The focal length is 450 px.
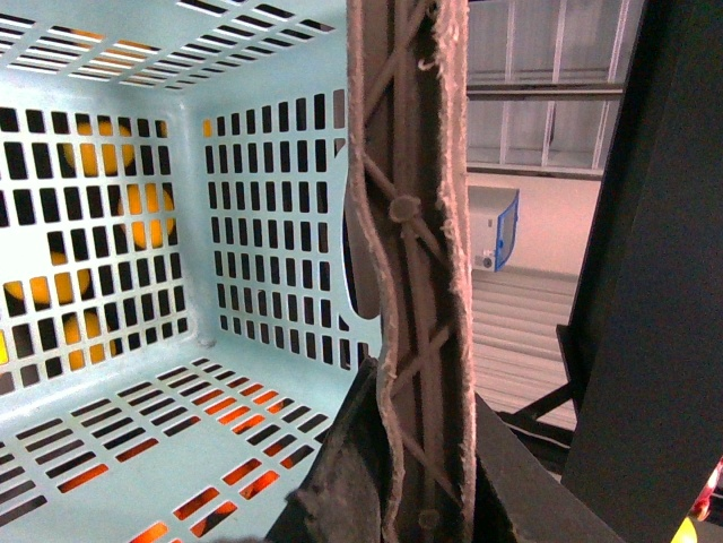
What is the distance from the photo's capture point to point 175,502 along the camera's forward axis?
0.789 ft

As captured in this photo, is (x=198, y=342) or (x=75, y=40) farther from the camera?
(x=198, y=342)

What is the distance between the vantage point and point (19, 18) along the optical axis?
0.643ft

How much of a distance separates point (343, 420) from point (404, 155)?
0.148ft

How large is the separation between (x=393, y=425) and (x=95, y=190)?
30.8 cm

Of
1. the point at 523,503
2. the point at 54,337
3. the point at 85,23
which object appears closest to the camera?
the point at 523,503

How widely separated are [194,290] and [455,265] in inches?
13.29

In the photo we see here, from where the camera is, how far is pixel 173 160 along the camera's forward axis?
341 millimetres

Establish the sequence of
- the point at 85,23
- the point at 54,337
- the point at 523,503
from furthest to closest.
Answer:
the point at 54,337 → the point at 85,23 → the point at 523,503

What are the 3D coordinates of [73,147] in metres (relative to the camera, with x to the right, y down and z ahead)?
(-0.186, -0.083, 0.289)

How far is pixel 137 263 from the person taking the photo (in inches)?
13.10

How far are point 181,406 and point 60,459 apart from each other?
74 mm

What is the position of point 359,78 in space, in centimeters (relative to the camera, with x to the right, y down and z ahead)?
(0.0, -3.0, 6.9)

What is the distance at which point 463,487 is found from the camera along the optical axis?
0.224 feet

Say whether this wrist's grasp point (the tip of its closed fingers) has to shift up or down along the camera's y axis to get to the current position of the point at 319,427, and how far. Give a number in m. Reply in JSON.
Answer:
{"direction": "down", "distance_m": 0.078}

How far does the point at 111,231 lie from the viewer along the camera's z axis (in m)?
0.315

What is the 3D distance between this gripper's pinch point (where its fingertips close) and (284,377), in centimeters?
25.9

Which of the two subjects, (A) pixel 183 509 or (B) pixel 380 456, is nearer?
(B) pixel 380 456

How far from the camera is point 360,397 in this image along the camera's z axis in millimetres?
84

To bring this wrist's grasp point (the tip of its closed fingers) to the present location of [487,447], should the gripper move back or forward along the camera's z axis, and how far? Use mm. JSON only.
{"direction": "back", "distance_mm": 30}

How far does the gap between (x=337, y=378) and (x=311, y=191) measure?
13.2 centimetres

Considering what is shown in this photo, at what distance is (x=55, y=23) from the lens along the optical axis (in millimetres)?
204

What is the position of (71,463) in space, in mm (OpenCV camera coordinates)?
(-169, 109, 261)

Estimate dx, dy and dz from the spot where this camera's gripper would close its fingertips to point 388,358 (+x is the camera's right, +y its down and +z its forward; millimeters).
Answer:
(-5, -9, -32)

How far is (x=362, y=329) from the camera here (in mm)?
301

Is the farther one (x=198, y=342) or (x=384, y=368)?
(x=198, y=342)
